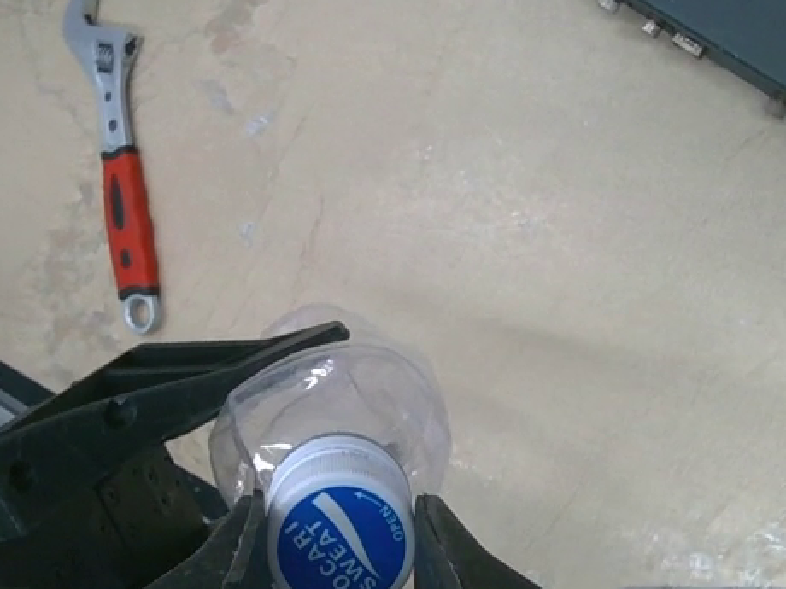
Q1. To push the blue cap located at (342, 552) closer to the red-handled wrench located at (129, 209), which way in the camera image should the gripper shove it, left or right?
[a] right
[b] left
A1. [b]

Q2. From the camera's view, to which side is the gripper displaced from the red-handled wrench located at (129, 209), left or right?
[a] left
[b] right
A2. [b]

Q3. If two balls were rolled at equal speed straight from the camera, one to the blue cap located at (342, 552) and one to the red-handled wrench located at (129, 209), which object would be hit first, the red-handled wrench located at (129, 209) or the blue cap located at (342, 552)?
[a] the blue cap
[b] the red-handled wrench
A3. [a]

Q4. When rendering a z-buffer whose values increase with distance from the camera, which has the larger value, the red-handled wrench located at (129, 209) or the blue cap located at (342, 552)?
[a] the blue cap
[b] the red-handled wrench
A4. [b]

